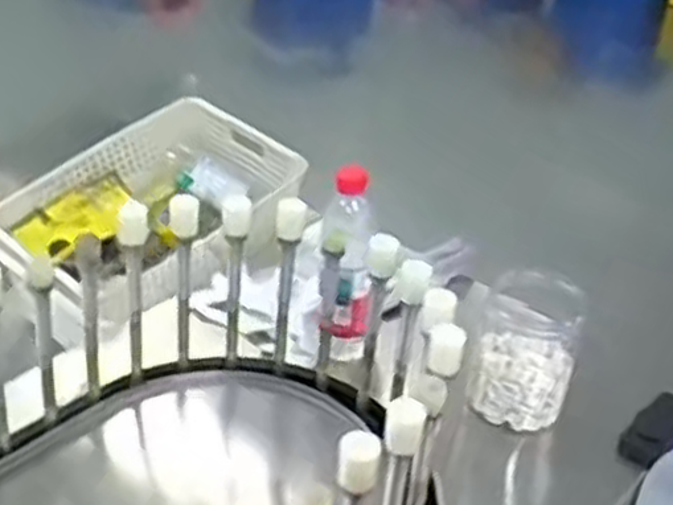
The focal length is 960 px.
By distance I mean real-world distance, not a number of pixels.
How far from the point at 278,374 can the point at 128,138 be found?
503 millimetres

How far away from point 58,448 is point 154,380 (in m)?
0.11

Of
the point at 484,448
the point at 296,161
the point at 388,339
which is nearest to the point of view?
the point at 484,448

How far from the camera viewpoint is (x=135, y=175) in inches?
55.38

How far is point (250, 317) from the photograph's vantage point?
111.4 centimetres

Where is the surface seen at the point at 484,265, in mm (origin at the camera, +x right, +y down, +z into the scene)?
(192, 16, 1234)

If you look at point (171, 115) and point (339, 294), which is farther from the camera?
point (171, 115)

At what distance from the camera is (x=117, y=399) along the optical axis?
97.4 cm

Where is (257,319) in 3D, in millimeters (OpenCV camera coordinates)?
(-92, 77, 1114)

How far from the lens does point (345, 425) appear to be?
1.00 meters

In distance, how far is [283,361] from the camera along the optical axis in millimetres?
1028

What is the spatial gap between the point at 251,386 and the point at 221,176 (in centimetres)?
44.3

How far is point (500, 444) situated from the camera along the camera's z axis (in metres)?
0.99

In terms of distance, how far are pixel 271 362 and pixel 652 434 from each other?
0.40 meters

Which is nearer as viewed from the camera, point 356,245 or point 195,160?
point 356,245

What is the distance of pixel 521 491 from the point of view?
92.7 cm

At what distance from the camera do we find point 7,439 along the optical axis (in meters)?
0.89

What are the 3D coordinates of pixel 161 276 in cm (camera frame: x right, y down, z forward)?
(-19.5, 2.7, 107.6)

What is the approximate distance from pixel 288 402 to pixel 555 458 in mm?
280

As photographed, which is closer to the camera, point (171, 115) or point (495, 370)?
point (495, 370)

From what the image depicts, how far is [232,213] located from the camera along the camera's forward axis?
3.025 feet

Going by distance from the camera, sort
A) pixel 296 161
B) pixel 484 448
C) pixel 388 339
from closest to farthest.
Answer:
pixel 484 448 < pixel 388 339 < pixel 296 161

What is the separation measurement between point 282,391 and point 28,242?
48.3 centimetres
